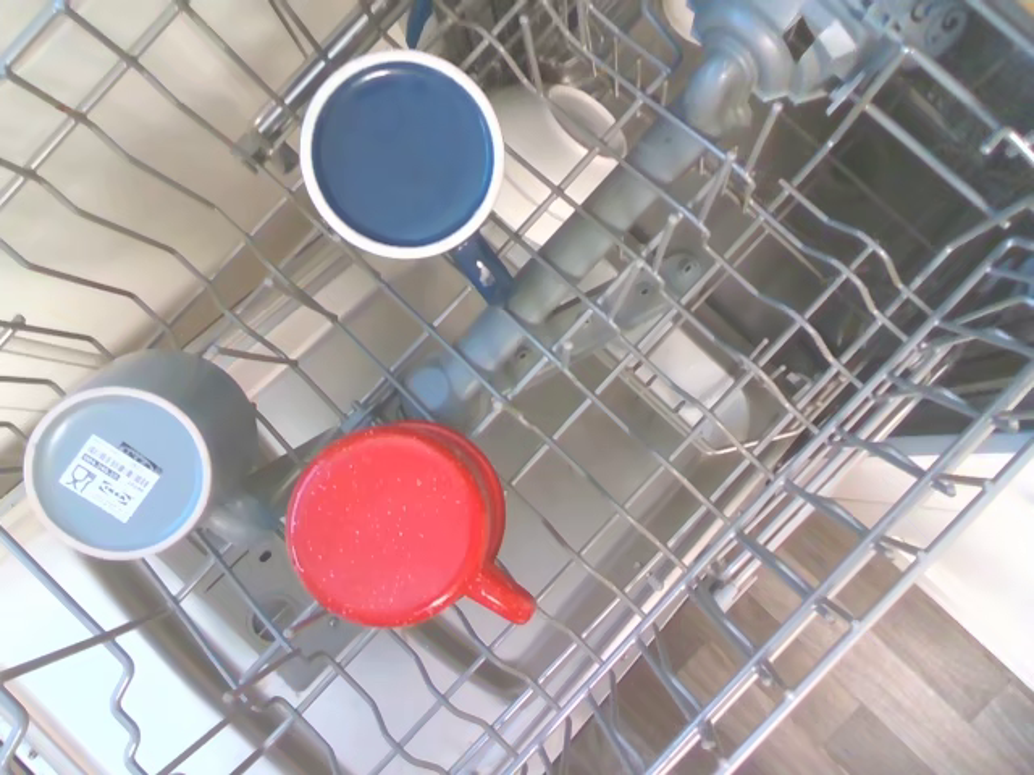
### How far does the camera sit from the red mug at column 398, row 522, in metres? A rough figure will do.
0.38 metres

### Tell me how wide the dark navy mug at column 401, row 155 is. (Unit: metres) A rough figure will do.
0.08 metres

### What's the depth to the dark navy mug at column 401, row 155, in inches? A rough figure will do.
16 inches

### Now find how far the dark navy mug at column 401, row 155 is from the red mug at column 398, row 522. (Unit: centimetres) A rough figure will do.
16 centimetres

